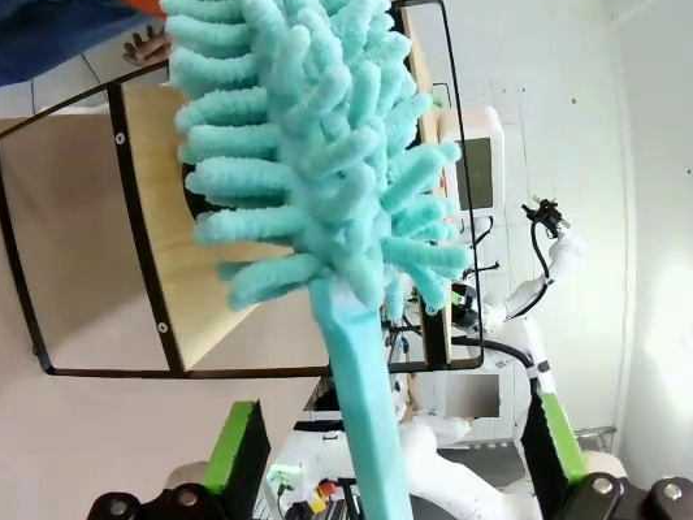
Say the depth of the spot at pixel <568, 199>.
roughly 338 centimeters
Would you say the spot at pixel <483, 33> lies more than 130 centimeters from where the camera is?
yes
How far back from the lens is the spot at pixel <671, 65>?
roughly 249 centimeters
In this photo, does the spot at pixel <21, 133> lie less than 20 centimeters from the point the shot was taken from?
no
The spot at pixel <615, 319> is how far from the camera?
roughly 349 centimeters
